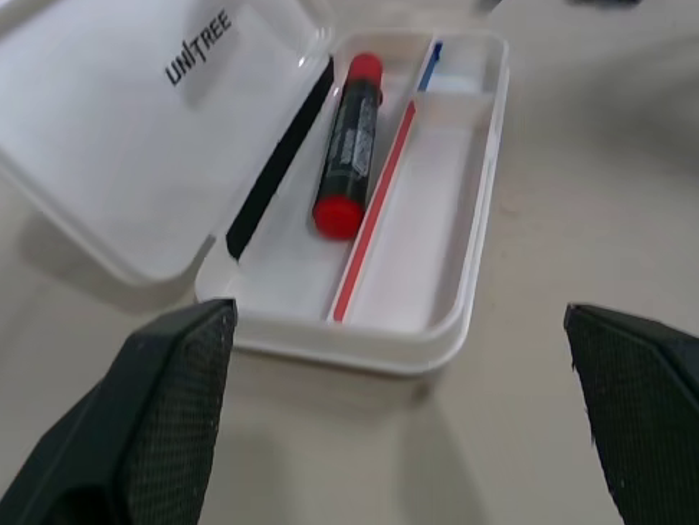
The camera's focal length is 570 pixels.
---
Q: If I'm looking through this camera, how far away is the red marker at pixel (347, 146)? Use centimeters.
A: 22.9
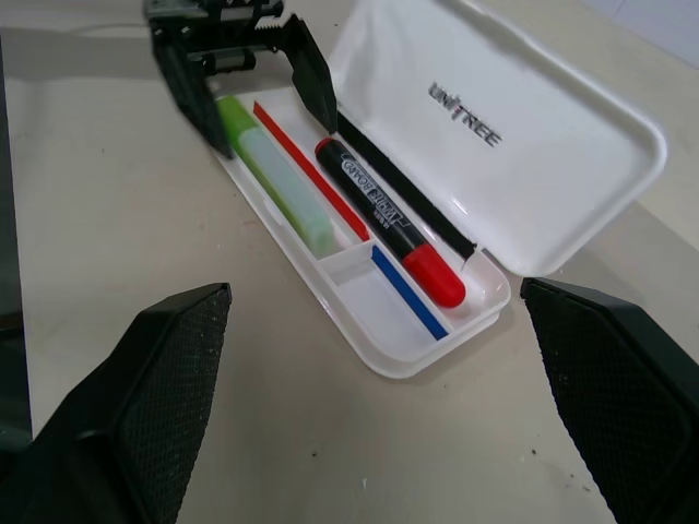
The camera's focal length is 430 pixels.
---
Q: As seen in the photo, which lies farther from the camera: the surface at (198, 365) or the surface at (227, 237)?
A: surface at (227, 237)
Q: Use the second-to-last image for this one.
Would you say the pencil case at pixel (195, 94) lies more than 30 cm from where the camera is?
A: no
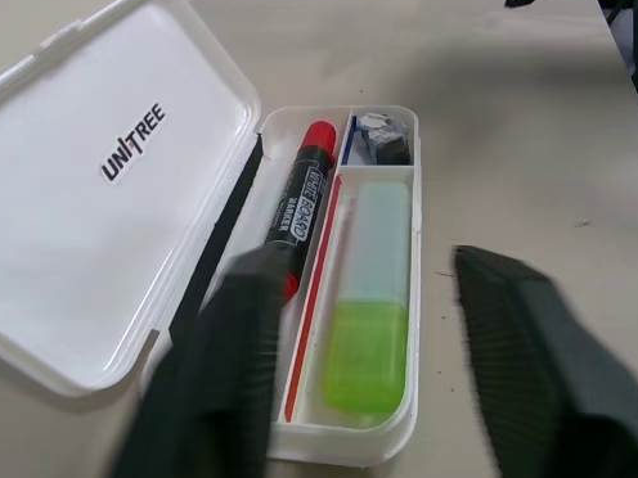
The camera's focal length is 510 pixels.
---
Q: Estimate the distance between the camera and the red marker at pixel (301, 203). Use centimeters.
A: 22.1
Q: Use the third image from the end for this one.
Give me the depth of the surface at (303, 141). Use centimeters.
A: 25.3
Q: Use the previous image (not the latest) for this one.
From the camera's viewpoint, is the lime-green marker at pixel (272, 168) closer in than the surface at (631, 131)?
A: no
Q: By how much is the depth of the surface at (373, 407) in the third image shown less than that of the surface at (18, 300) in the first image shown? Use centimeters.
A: 7.3
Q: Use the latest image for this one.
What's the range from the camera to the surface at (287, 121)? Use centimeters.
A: 28.2
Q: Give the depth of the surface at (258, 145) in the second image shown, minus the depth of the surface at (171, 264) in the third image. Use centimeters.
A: 6.1
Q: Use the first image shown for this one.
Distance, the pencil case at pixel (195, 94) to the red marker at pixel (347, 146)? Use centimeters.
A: 6.0
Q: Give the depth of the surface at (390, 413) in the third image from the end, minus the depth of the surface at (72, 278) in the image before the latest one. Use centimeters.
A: -4.2
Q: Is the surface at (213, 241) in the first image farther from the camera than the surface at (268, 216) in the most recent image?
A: no
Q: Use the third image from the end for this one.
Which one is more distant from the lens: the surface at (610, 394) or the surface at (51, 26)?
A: surface at (51, 26)
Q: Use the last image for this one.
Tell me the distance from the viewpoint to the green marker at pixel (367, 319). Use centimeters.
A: 17.0
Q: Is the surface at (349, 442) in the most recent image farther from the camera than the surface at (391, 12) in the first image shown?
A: no
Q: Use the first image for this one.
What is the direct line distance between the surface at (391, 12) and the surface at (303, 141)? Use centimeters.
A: 13.3
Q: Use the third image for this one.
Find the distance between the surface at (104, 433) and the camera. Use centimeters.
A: 17.1
